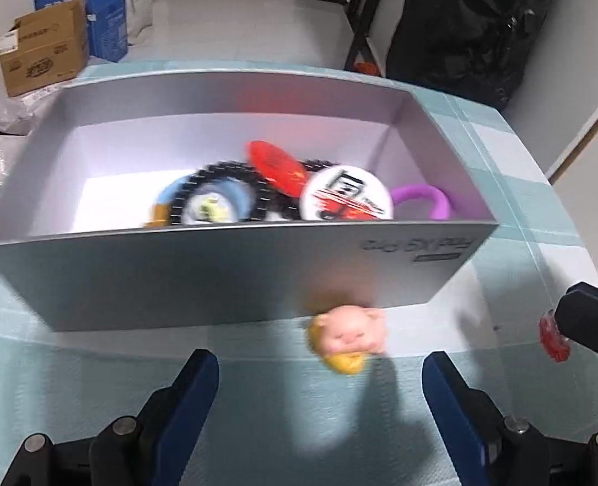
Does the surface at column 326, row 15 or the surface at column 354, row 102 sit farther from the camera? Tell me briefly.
The surface at column 326, row 15.
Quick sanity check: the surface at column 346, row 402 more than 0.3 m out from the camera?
no
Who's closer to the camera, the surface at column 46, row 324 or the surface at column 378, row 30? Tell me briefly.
The surface at column 46, row 324.
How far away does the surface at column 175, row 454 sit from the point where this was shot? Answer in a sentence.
The surface at column 175, row 454 sits about 0.069 m away.
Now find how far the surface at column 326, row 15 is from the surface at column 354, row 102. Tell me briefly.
2.000 m or so.
